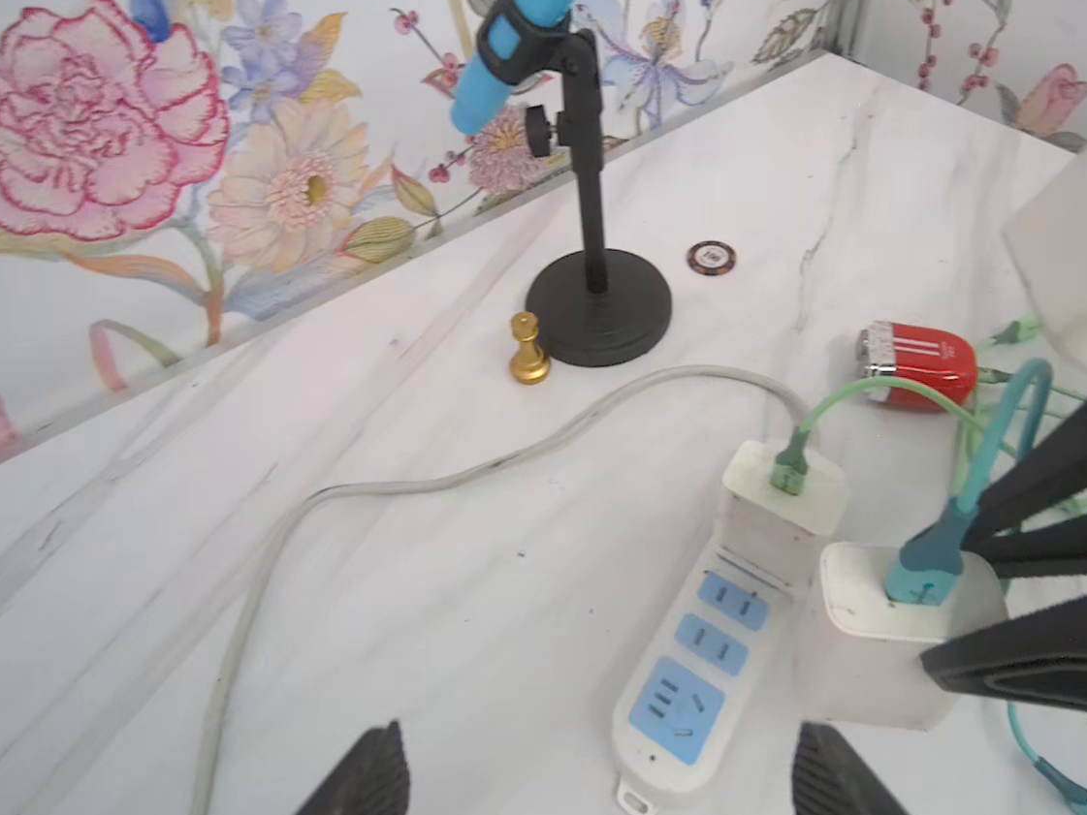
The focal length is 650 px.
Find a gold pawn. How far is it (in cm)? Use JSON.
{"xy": [530, 364], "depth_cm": 45.2}
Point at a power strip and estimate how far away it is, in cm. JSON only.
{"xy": [731, 614], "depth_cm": 32.1}
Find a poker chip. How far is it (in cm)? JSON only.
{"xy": [712, 255], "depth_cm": 54.1}
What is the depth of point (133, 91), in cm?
40.9
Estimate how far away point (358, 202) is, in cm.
53.5
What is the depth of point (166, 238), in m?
0.461
